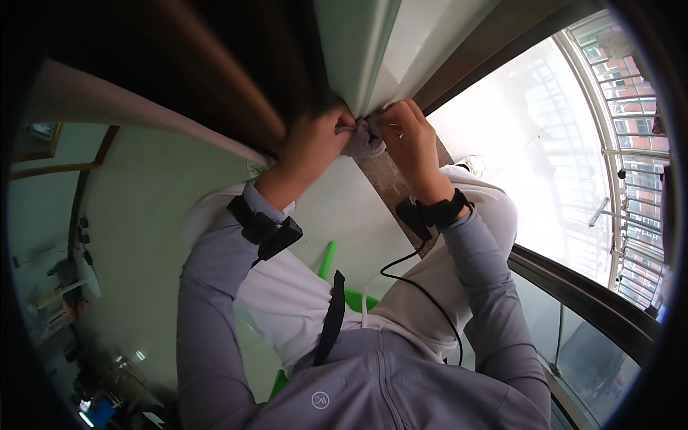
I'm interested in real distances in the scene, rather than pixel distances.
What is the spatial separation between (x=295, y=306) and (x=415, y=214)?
24.3cm

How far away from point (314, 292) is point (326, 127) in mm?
278

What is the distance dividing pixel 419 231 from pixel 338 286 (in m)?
0.23

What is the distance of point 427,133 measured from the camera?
233 millimetres

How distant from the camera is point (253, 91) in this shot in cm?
11.9

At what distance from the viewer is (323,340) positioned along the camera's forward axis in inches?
13.37

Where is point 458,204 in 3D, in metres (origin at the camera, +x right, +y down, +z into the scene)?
(0.152, -0.015, 0.262)

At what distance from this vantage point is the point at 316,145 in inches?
9.33

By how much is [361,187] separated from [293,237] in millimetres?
456

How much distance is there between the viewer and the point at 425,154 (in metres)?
0.24

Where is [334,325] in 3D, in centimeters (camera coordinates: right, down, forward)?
(-1.5, 19.7, 35.9)

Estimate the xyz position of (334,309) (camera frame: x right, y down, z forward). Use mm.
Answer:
(-17, 177, 387)

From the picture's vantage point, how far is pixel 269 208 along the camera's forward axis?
0.24 meters

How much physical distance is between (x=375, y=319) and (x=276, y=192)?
0.30 meters

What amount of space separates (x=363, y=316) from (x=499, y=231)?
286 mm

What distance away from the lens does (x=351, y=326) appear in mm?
375

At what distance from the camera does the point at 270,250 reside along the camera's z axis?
0.29 meters

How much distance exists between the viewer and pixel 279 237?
288 millimetres
